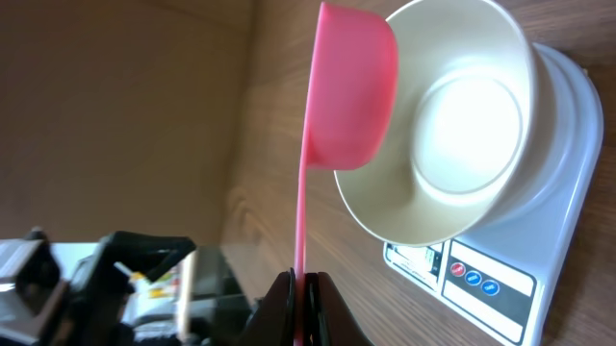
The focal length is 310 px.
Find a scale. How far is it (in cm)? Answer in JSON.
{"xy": [488, 272], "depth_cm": 23.5}
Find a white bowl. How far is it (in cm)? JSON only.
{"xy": [422, 192], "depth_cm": 27.0}
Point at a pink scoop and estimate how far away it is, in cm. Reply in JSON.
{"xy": [353, 71], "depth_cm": 10.5}
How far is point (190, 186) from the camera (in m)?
0.945
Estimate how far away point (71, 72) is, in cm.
76.4
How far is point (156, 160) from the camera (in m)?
0.889
